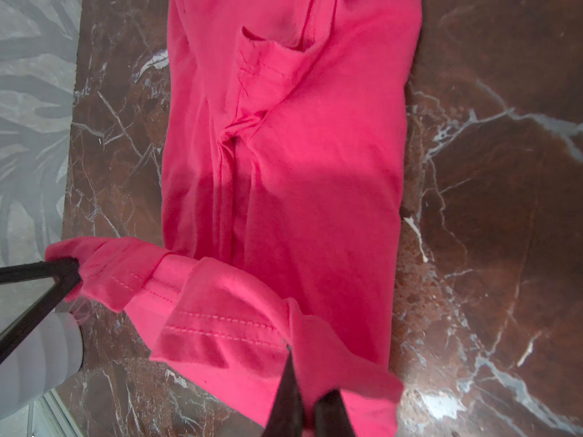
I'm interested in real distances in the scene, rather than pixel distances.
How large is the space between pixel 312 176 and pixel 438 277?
0.314ft

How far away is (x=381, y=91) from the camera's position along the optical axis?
0.14m

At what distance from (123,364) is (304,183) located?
1.110 ft

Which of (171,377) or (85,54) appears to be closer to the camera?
(171,377)

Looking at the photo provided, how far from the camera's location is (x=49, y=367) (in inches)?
13.67

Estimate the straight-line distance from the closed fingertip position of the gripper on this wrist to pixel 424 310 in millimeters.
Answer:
87

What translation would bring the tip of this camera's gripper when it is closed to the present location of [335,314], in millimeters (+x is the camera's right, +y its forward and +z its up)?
(23, 57, -5)

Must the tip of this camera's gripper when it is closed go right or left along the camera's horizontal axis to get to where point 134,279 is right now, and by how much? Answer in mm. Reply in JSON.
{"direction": "left", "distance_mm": 111}

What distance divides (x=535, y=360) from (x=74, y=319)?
0.54 m

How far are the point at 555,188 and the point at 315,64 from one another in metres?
0.14

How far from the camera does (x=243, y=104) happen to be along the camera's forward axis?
17.6 cm

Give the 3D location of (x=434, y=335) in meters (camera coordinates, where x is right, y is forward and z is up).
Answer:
(0.083, 0.137, -0.064)

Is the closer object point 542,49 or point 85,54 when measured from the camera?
point 542,49

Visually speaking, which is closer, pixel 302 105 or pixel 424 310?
pixel 424 310

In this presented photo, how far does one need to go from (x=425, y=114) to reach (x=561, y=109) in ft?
0.19

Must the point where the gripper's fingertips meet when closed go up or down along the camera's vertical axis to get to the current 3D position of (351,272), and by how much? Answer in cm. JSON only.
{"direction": "up", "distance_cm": 1.9}

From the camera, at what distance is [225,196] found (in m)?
0.20

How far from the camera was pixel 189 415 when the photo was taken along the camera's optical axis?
25.7cm

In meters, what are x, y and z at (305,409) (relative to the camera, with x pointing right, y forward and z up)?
(0.004, 0.065, -0.048)

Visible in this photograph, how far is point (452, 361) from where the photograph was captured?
133 mm

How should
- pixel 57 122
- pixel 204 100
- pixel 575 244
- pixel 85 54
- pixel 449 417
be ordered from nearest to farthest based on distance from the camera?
pixel 575 244 < pixel 449 417 < pixel 204 100 < pixel 85 54 < pixel 57 122

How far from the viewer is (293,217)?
0.17 m

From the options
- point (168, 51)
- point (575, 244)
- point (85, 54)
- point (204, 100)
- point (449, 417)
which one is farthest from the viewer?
point (85, 54)

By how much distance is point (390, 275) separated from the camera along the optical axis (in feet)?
0.47

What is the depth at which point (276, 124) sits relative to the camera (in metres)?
0.17

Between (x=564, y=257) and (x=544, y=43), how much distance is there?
0.316ft

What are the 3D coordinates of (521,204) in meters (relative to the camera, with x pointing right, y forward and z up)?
(0.115, 0.116, 0.007)
